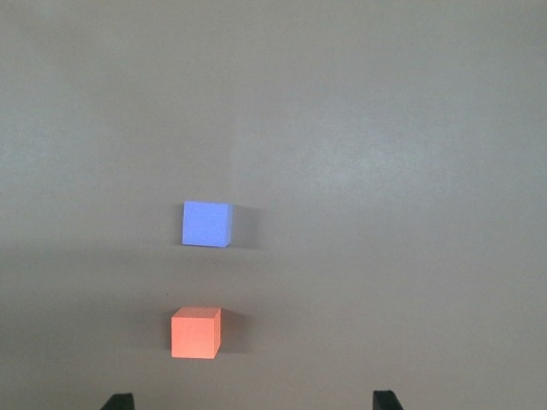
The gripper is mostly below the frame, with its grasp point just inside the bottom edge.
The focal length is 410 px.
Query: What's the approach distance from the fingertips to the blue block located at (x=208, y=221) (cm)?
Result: 40.3 cm
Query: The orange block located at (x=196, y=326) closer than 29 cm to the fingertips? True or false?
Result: False
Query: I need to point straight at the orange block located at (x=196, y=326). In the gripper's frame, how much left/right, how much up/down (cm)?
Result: Left 10.7 cm and down 9.4 cm
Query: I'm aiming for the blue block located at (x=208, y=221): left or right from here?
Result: Left
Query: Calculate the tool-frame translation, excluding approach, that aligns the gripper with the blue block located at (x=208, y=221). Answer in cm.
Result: Left 8.6 cm and up 5.5 cm
